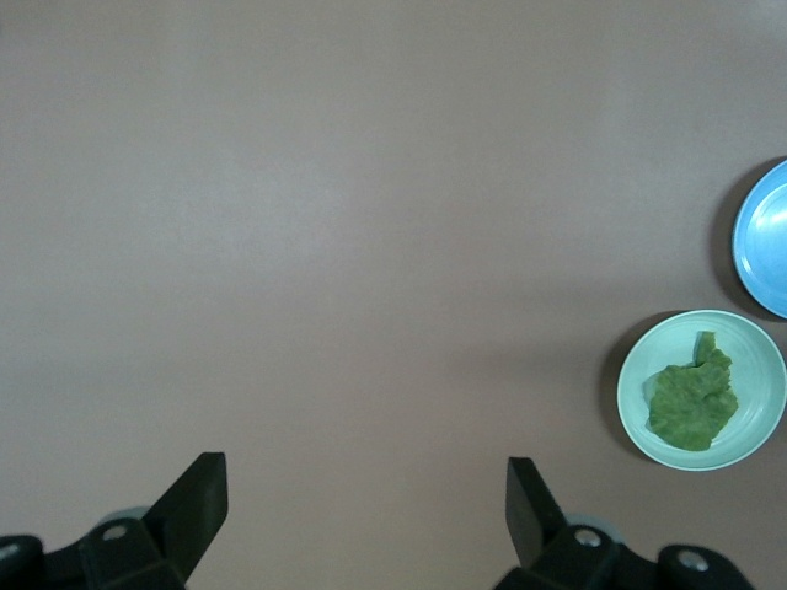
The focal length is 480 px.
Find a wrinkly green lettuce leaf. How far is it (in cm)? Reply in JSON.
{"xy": [692, 402], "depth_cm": 57.7}
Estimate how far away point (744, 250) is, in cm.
55.7
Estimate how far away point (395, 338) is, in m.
0.595
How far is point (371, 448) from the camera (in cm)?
61.3
